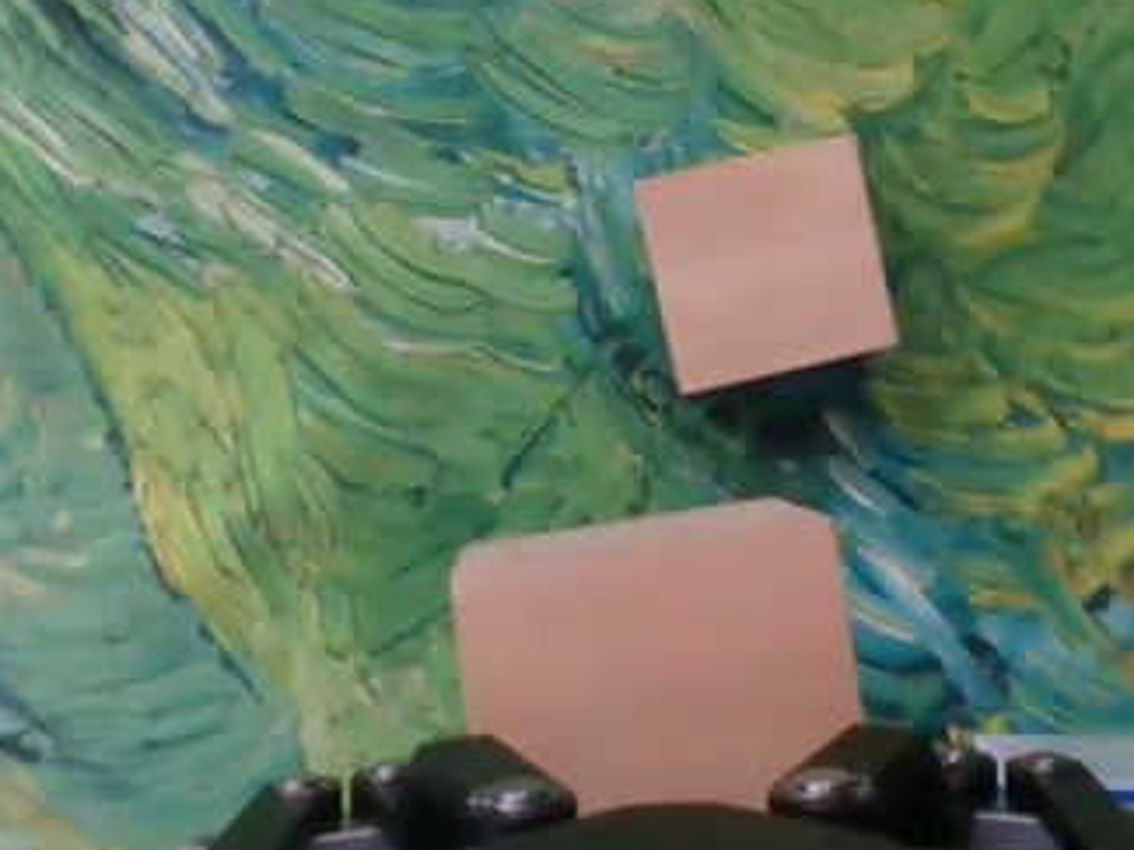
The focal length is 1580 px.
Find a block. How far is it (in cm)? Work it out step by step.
Location: (754, 222)
Endpoints: (655, 290), (877, 240)
Span in pixels = sqrt((877 - 655)^2 + (290 - 240)^2) = 228 px
True span ≈ 6.0 cm
Depth = focal length * true span / span in pixels = 1580 * 6.0 / 228 = 41.6 cm
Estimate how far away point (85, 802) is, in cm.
47.1
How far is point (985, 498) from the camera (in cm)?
48.1
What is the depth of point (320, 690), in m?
0.473
